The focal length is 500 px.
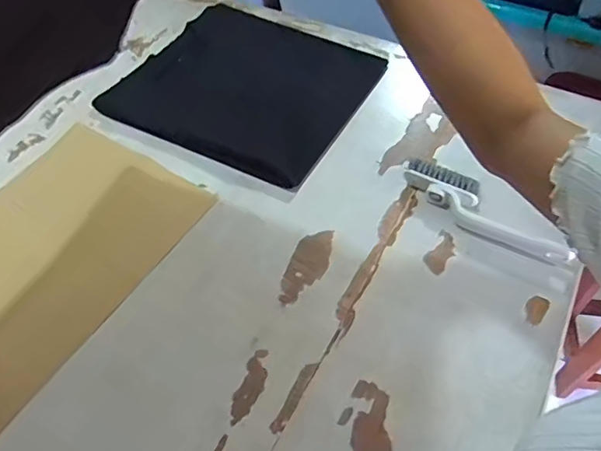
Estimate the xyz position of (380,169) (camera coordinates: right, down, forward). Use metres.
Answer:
(0.107, -0.074, 0.666)

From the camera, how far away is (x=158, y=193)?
2.295 ft

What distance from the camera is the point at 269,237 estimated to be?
0.616 m

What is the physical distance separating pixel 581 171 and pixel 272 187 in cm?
43.0

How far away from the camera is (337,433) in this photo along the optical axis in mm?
487

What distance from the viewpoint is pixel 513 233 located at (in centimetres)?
57.5

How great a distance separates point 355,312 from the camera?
0.555 m

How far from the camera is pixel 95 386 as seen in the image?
1.811 ft

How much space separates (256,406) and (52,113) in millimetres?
557

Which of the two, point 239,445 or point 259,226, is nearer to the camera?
point 239,445

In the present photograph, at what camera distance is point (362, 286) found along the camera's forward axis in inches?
22.48

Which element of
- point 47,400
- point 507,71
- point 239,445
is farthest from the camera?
point 47,400

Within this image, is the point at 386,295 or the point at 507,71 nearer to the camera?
the point at 507,71

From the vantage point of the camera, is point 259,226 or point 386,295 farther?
point 259,226

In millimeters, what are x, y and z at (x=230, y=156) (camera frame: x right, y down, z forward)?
(-95, -94, 701)

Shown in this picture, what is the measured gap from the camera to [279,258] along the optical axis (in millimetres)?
605

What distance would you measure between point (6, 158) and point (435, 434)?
68.2 cm

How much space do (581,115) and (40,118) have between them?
2.642 ft

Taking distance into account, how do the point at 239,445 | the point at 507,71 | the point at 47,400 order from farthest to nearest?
the point at 47,400, the point at 239,445, the point at 507,71

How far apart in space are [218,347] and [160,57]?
514 millimetres

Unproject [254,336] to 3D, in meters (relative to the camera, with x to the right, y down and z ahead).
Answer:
(-0.049, 0.121, 0.555)

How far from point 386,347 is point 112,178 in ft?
1.441

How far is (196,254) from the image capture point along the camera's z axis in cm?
58.4
